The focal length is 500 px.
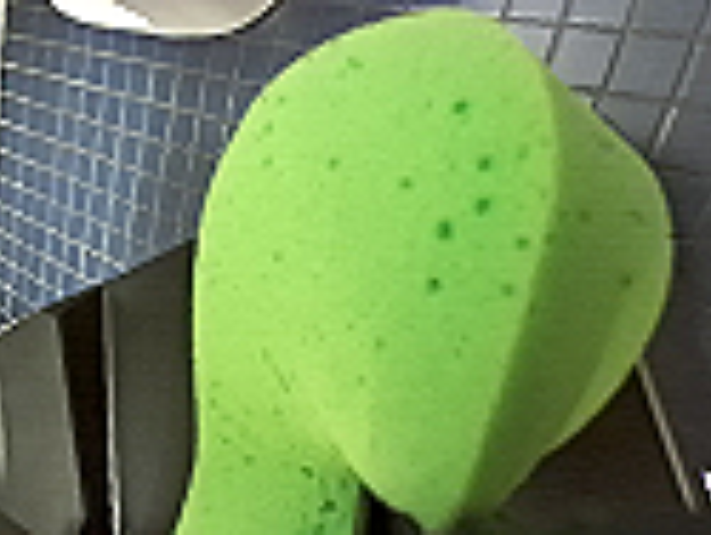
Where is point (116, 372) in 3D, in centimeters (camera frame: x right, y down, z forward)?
(-21.8, 9.6, 43.6)

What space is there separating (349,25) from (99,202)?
502 millimetres

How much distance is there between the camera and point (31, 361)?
0.441 metres

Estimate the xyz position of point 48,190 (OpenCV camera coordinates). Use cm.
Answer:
(-54.8, -13.7, 84.5)

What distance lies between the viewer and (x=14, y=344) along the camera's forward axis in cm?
45.7

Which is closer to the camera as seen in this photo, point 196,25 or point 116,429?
point 116,429

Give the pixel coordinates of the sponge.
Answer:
(406, 270)

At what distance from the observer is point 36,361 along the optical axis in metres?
0.437

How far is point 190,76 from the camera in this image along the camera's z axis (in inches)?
26.04

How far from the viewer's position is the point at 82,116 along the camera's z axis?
78.3 cm

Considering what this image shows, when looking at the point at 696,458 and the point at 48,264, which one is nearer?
the point at 696,458

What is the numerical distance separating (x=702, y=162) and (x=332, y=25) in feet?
1.263

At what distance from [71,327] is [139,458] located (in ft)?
0.439

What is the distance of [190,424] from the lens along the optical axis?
1.270 feet

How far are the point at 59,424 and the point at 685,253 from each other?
56.3 centimetres

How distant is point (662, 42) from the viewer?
43.6 cm

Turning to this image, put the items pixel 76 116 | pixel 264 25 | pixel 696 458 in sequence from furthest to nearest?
1. pixel 76 116
2. pixel 264 25
3. pixel 696 458

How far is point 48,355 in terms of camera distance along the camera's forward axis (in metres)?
0.428
